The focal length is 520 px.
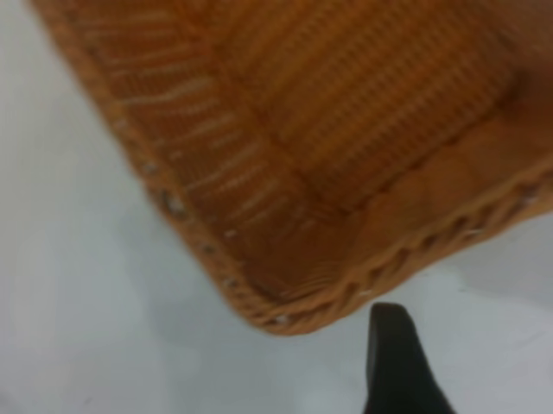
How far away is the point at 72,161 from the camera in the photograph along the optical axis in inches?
14.49

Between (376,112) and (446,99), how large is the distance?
3.6 centimetres

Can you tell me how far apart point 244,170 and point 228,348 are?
0.13 metres

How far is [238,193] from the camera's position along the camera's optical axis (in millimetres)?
265

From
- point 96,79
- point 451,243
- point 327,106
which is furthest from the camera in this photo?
point 327,106

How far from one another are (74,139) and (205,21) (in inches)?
5.02

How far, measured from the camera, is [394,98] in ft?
0.91

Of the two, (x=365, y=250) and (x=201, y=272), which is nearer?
(x=365, y=250)

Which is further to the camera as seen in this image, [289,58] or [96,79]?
[289,58]

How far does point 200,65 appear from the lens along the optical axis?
0.985 feet

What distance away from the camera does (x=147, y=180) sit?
9.62 inches

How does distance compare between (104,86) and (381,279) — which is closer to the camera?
(381,279)

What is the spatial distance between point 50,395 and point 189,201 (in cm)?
24.7

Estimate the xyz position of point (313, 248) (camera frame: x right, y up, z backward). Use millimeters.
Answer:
(20, -19, -262)

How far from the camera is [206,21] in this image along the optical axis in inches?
12.19

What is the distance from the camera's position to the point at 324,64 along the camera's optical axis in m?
0.29

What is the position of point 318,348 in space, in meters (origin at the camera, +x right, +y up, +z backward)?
(0.028, -0.083, -0.317)

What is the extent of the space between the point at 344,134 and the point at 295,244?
70mm

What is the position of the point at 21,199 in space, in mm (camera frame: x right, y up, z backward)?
(-183, 9, -387)

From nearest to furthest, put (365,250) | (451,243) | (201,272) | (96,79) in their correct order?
(451,243), (365,250), (96,79), (201,272)

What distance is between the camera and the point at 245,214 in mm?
261

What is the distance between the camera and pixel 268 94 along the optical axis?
0.30 m

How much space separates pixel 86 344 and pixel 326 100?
24.2cm
